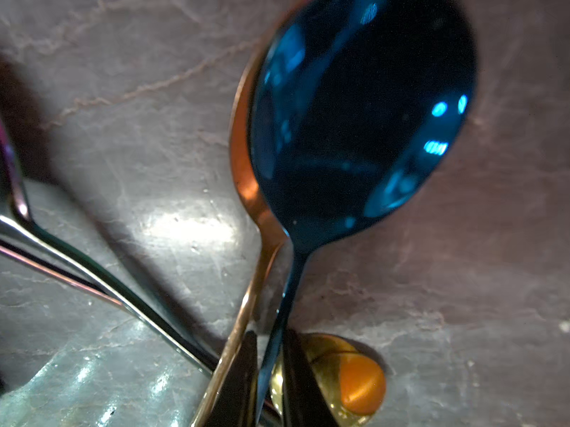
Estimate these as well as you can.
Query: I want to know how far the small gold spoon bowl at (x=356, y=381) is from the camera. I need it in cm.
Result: 10.0 centimeters.
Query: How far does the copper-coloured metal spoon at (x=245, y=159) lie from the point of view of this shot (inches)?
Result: 2.6 inches.
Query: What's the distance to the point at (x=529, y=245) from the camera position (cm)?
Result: 7.6 centimeters.
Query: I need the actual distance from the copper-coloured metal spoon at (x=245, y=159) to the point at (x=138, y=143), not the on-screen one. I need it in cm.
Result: 3.1 centimeters.
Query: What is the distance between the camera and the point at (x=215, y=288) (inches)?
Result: 3.5 inches.
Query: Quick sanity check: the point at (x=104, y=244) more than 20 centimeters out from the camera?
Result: No.
